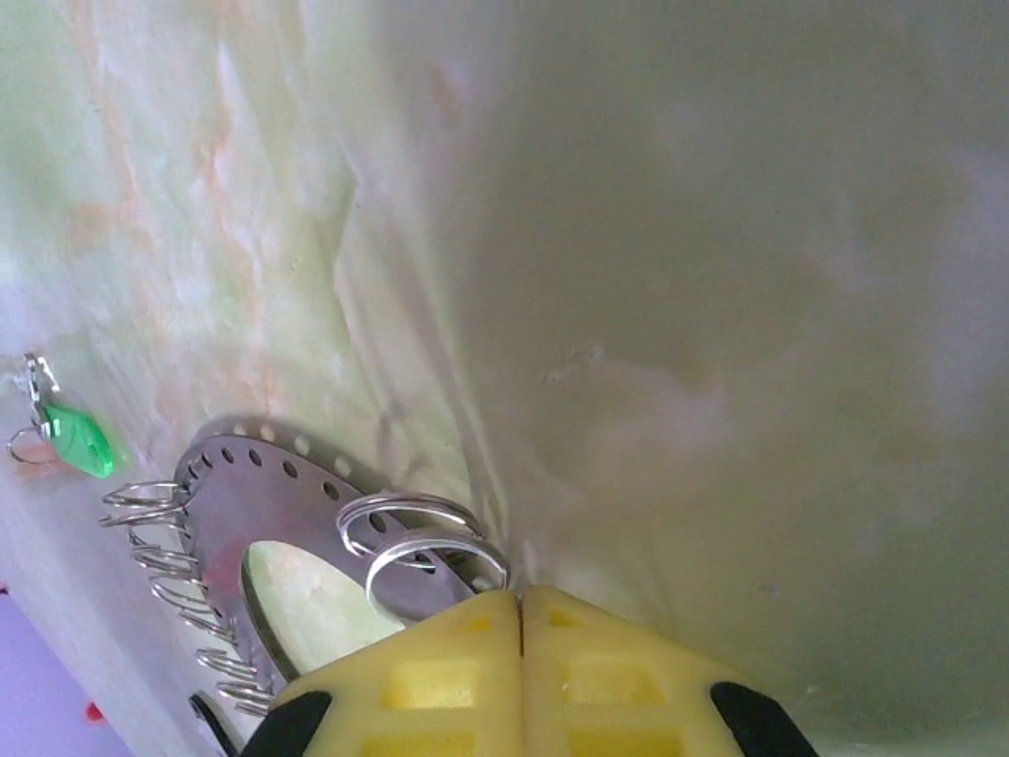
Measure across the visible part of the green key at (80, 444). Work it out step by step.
True span ≈ 2.6 cm
Edge pixels: (62, 407), (97, 477)
Span in the image = √((97 - 62)² + (477 - 407)²) = 78 px
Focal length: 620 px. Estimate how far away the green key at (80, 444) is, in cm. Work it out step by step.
Depth = focal length × true span / span in the image = 620 × 2.6 / 78 = 20.7 cm
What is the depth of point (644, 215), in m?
0.060
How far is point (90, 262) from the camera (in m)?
0.143
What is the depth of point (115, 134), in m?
0.112
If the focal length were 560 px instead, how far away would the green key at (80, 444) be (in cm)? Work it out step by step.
Depth = focal length × true span / span in the image = 560 × 2.6 / 78 = 18.7 cm
